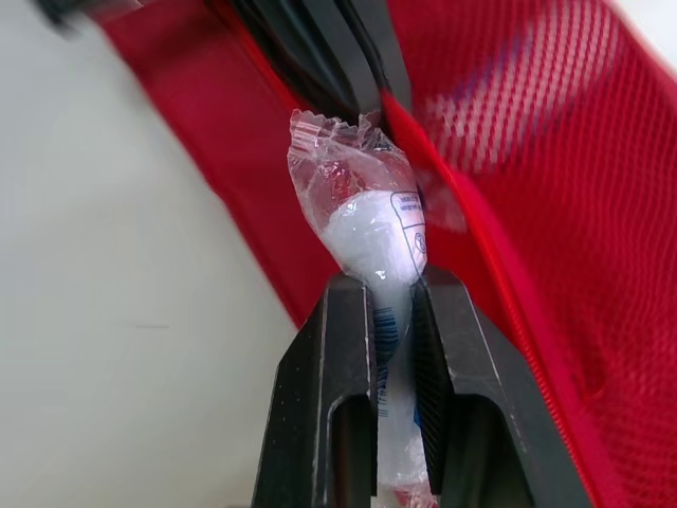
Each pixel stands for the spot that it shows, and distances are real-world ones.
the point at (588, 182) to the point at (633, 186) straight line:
16mm
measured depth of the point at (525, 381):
61mm
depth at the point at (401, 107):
106mm
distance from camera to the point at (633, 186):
127mm
